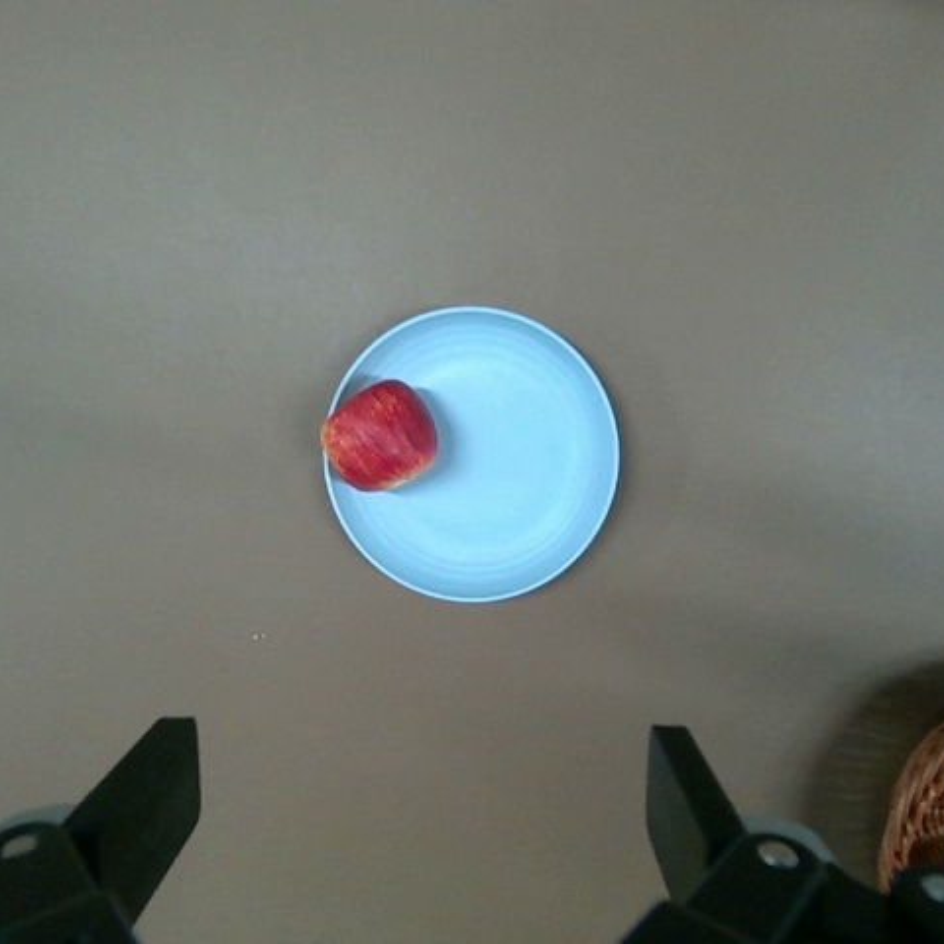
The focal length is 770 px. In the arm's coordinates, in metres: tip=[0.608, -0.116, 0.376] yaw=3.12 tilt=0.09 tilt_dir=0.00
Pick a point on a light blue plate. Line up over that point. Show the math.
Light blue plate: at (512, 502)
Going straight down, the gripper lands at: (505, 520)
Gap right in the image ~ 0.005 m
Gap up in the image ~ 0.013 m
Image right, in the arm's axes = (cos(yaw), sin(yaw)) = (cos(3.12), sin(3.12)) = (-1.000, 0.022)
Image up, in the arm's axes = (-sin(yaw), cos(yaw)) = (-0.022, -1.000)
Move = gap right * image right + gap up * image up = 0.005 * (-1.000, 0.022) + 0.013 * (-0.022, -1.000) = (-0.005, -0.013) m
New position = tip + move = (0.608, -0.116) + (-0.005, -0.013) = (0.603, -0.129) m
Distance to move = sqrt((-0.005)**2 + (-0.013)**2) = 0.014 m
Lined up before moving (within 0.02 m)? 0.014 < 0.02, so yes
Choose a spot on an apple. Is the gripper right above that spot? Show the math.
Apple: at (380, 441)
Going straight down, the gripper lands at: (505, 520)
Gap right in the image ~ -0.073 m
Gap up in the image ~ 0.059 m
Image right, in the arm's axes = (cos(yaw), sin(yaw)) = (cos(3.12), sin(3.12)) = (-1.000, 0.022)
Image up, in the arm's axes = (-sin(yaw), cos(yaw)) = (-0.022, -1.000)
Move = gap right * image right + gap up * image up = -0.073 * (-1.000, 0.022) + 0.059 * (-0.022, -1.000) = (0.072, -0.061) m
New position = tip + move = (0.608, -0.116) + (0.072, -0.061) = (0.680, -0.177) m
Distance to move = sqrt(0.072**2 + (-0.061)**2) = 0.094 m
Lined up (within 0.02 m)? 0.094 >= 0.02, so no
